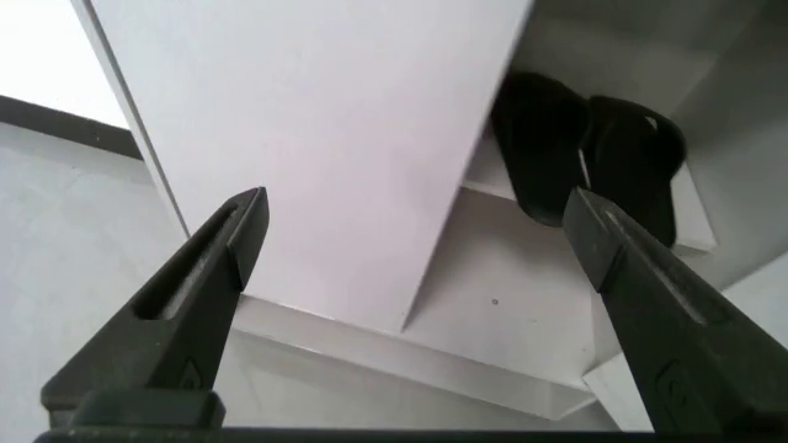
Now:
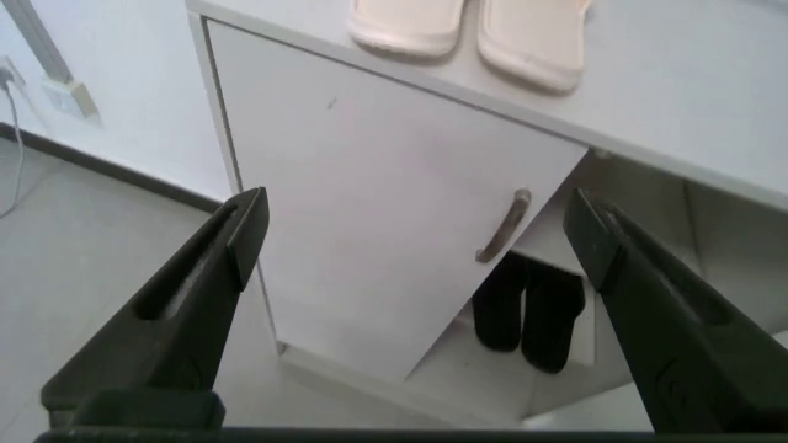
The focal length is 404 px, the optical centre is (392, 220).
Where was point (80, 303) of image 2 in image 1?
out of view
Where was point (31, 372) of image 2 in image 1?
out of view
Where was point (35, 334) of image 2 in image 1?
out of view
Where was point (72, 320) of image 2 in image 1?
out of view
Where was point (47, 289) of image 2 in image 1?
out of view
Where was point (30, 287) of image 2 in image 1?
out of view
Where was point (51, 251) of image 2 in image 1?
out of view
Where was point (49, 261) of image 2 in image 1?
out of view
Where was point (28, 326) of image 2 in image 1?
out of view
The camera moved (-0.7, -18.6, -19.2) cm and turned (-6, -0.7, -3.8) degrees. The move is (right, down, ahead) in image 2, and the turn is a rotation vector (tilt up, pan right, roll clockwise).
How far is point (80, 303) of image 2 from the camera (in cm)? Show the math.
Match in image 1: out of view, so can't triangulate
Depth by eye ≈ 76.0 cm
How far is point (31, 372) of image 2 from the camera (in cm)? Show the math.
Match in image 1: out of view, so can't triangulate
Depth by eye ≈ 68.9 cm
